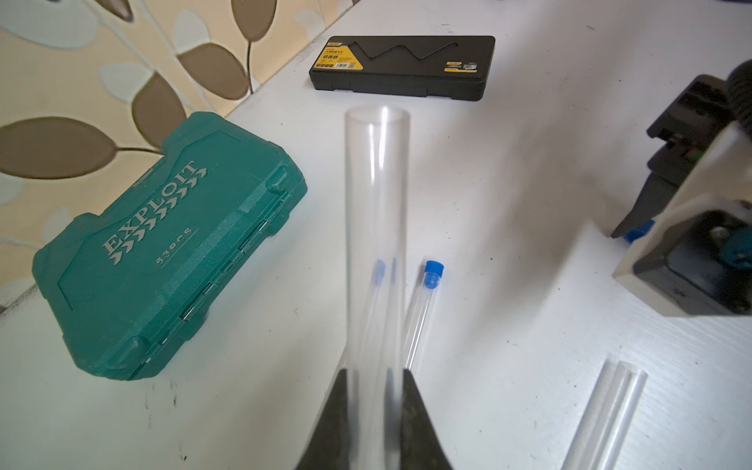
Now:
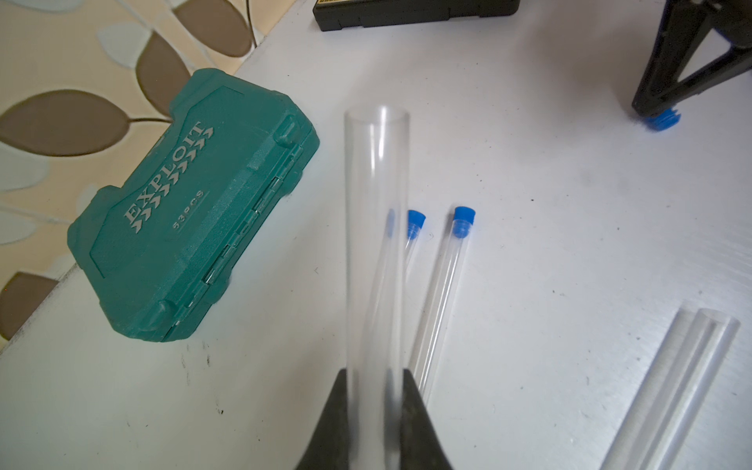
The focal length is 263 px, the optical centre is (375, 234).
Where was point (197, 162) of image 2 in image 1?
[187, 199]
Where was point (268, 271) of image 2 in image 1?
[247, 309]
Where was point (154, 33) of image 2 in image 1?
[156, 74]
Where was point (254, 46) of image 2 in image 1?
[250, 92]
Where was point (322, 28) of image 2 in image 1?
[316, 87]
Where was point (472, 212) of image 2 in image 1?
[441, 266]
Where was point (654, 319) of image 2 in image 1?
[587, 369]
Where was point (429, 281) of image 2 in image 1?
[401, 327]
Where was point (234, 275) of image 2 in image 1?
[210, 312]
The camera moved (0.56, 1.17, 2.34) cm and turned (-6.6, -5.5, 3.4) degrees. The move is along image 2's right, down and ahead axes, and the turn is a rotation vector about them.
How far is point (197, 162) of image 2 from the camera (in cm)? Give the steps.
In image 1: (187, 199)
Lens distortion: small
Without the rotation = (187, 199) rotated by (6.6, 5.5, -3.4) degrees = (217, 181)
Disparity in x = 217 − 197 = 20 px
Pixels from centre = 217 − 375 = -158 px
Depth = (focal length × move right − pixels from centre × move ahead) ÷ disparity = (263 × 0.56 − (-158) × 2.34) ÷ 20 = (147.28 − (-369.72)) ÷ 20 = 517 ÷ 20 = 25.9 cm
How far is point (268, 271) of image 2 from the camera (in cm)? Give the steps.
In image 1: (247, 309)
Lens distortion: small
Without the rotation = (247, 309) rotated by (6.6, 5.5, -3.4) degrees = (283, 281)
Disparity in x = 283 − 268 = 15 px
Pixels from centre = 283 − 375 = -92 px
Depth = (focal length × move right − pixels from centre × move ahead) ÷ disparity = (263 × 0.56 − (-92) × 2.34) ÷ 15 = (147.28 − (-215.28)) ÷ 15 = 362.56 ÷ 15 = 24.2 cm
